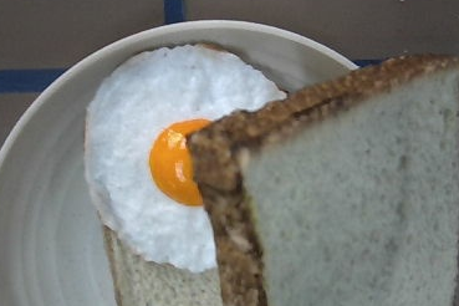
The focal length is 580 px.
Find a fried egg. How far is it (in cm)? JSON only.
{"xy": [166, 92], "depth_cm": 21.0}
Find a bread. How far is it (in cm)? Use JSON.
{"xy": [331, 184], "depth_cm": 14.7}
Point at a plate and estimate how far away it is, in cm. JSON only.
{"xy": [41, 269], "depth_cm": 22.1}
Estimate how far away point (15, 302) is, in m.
0.213
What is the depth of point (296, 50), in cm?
22.0
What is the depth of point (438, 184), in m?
0.178
